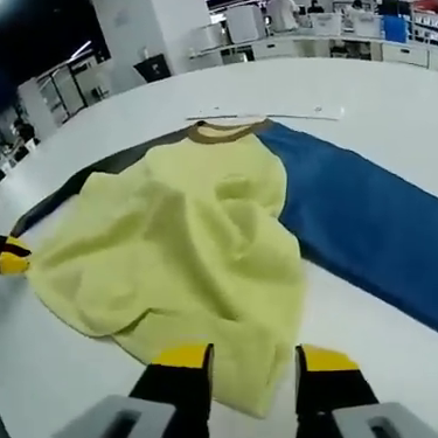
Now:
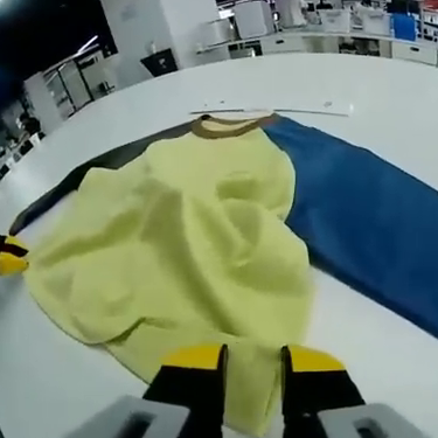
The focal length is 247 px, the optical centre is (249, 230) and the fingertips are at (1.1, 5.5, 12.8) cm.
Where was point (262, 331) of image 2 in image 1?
[260, 316]
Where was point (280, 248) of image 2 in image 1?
[274, 242]
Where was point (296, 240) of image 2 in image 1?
[288, 235]
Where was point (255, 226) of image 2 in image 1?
[251, 223]
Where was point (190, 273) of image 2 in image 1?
[194, 269]
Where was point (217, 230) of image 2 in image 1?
[219, 228]
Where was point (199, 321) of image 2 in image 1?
[202, 312]
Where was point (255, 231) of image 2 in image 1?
[251, 229]
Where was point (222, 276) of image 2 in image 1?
[223, 269]
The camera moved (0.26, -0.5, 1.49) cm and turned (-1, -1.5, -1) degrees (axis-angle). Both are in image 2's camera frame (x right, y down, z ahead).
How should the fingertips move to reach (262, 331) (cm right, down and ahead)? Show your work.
Same point in image 1: (260, 316)
Lens distortion: too large to triangulate
Depth ~ 13.2 cm
Right of the camera ~ 0.7 cm
Down from the camera ~ 5.8 cm
From the fingertips = (right, down, depth) - fingertips = (0.7, 5.8, 13.2) - (1.1, 5.5, 12.8) = (-0.4, 0.3, 0.4) cm
Is that point where the fingertips would close? yes
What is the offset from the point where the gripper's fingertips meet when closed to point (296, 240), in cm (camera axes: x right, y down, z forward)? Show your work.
Same point in image 1: (288, 235)
Lens distortion: small
With the camera's turn undone = (288, 235) rotated by (1, 1.5, 1) degrees = (295, 231)
Disparity in y = 231 - 240 = -9 px, too small to triangulate
Depth ~ 16.3 cm
Right of the camera = (x - centre x) * depth / focal length = (296 - 249) * 16.3 / 247 = 3.1 cm
Down from the camera = (y - centre y) * depth / focal length = (240 - 230) * 16.3 / 247 = 0.7 cm
From the fingertips = (right, down, depth) - fingertips = (3.1, 0.7, 16.3) - (1.1, 5.5, 12.8) = (2.0, -4.8, 3.5) cm
Is that point where the fingertips would close? no
